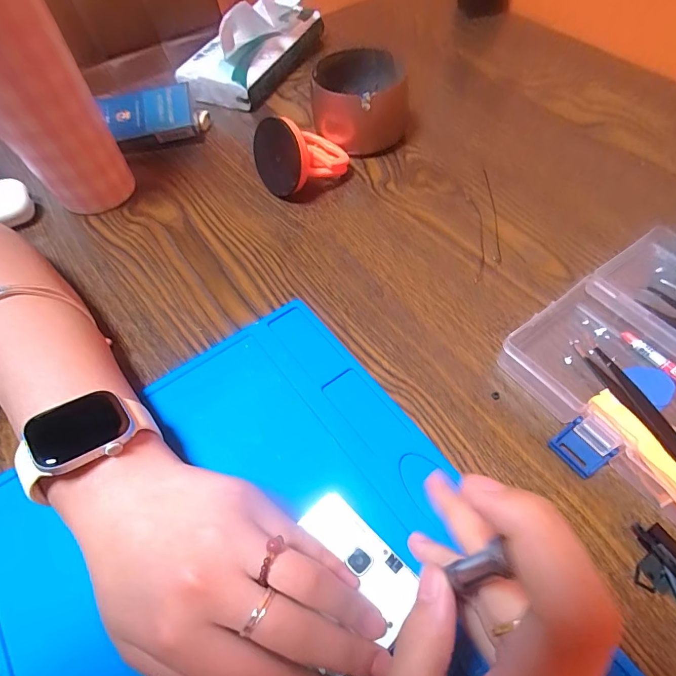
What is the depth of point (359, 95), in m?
0.326
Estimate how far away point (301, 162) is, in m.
0.299
